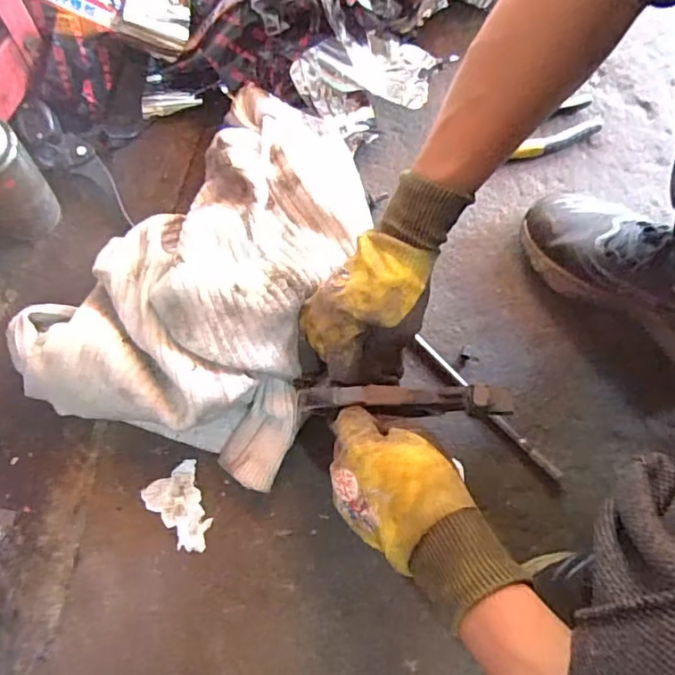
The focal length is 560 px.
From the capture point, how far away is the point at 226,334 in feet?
1.544

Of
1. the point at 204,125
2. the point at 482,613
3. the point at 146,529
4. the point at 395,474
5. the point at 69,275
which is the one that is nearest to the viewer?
the point at 482,613

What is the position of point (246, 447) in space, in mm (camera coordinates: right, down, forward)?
(-86, 103, 519)

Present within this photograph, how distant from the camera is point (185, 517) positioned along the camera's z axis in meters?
0.511

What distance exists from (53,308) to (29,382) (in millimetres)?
74

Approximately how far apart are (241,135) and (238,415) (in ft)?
0.923

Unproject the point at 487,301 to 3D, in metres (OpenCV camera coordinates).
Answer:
(0.156, -0.038, 0.613)

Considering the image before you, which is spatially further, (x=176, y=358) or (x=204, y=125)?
(x=204, y=125)

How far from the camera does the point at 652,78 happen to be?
71.0 cm

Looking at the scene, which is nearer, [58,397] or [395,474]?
[395,474]

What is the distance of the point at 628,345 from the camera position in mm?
623

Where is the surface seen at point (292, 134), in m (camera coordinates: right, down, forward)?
(-0.048, -0.214, 0.593)

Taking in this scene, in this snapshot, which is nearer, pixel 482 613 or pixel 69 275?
pixel 482 613

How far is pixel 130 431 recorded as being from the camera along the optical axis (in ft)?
1.752

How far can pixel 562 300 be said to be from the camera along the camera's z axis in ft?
2.048

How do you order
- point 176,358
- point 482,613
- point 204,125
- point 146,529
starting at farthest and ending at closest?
1. point 204,125
2. point 146,529
3. point 176,358
4. point 482,613

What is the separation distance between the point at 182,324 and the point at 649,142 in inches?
22.61

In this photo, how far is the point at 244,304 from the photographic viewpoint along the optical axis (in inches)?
18.52

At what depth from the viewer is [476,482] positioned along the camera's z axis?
552 millimetres

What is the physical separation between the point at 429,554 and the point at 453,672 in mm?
223

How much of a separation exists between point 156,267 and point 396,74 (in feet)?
1.209

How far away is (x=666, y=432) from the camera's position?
588mm

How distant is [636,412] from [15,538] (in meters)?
0.618
